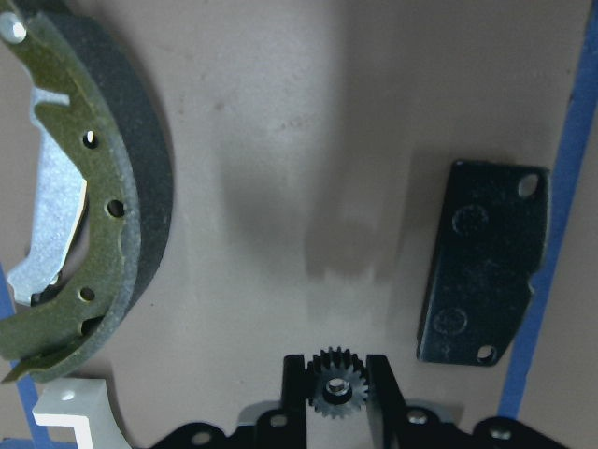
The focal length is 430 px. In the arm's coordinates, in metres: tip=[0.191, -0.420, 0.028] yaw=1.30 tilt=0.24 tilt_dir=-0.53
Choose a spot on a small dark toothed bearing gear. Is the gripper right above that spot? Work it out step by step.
Small dark toothed bearing gear: at (339, 393)
Going straight down, the gripper lands at: (335, 381)
Gap right in the picture: about 0.001 m
Gap up in the picture: about -0.001 m
Picture right, in the arm's axes = (cos(yaw), sin(yaw)) = (cos(1.30), sin(1.30)) = (0.267, 0.964)
Picture up, in the arm's axes = (-sin(yaw), cos(yaw)) = (-0.964, 0.267)
Move = gap right * picture right + gap up * picture up = 0.001 * (0.267, 0.964) + (-0.001) * (-0.964, 0.267) = (0.001, 0.001) m
New position = tip + move = (0.191, -0.420) + (0.001, 0.001) = (0.192, -0.419) m
Length of the move = sqrt(0.001^2 + 0.001^2) = 0.001 m
Lined up (within 0.02 m)? 0.001 < 0.02, so yes
